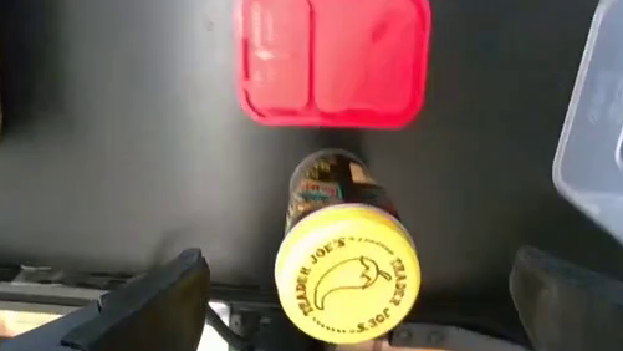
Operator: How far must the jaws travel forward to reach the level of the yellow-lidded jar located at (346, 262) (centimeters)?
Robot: 2.2 centimeters
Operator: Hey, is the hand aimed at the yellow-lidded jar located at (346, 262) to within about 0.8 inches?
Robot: Yep
